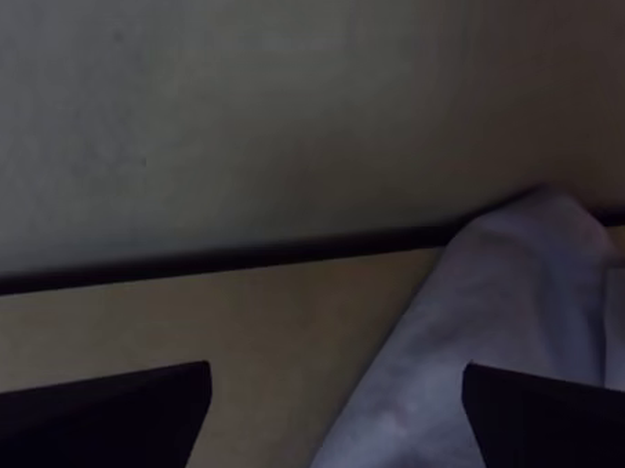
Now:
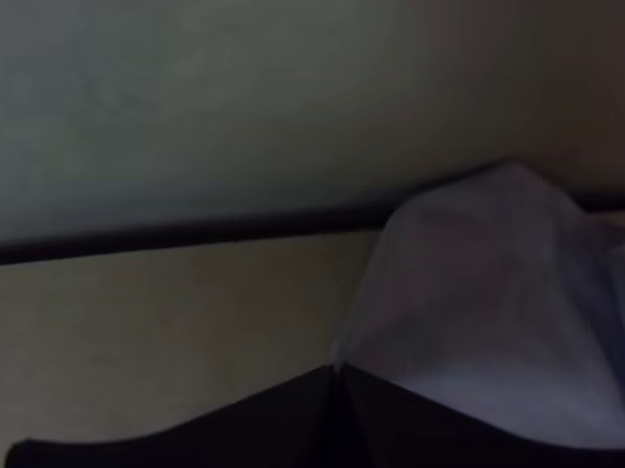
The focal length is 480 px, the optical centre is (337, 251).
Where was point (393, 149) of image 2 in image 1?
[347, 190]
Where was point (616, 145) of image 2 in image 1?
[559, 173]
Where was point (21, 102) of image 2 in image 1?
[27, 160]
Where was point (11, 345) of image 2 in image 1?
[23, 365]
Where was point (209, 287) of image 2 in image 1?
[191, 313]
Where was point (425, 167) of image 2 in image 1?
[378, 203]
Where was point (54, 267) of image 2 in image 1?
[58, 297]
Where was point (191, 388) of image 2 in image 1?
hidden
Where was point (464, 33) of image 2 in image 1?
[396, 91]
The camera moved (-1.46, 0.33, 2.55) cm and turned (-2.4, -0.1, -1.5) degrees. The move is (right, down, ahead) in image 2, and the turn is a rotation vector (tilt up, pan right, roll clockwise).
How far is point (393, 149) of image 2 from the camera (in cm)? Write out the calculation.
Same point in image 1: (347, 190)
Lens distortion: small
With the camera's turn undone = (347, 190) rotated by (2.4, 0.1, 1.5) degrees = (350, 170)
Parallax in x = 350 − 393 = -43 px
Pixels from centre = 350 − 337 = 13 px
Depth = (focal length × move right − pixels from centre × move ahead) ÷ parallax = (480 × (-1.46) − 13 × 2.55) ÷ (-43) = (-700.8 − 33.15) ÷ (-43) = -733.95 ÷ (-43) = 17.1 cm
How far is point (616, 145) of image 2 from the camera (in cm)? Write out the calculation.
Same point in image 1: (559, 173)
Lens distortion: too large to triangulate
Depth by eye ≈ 17.5 cm
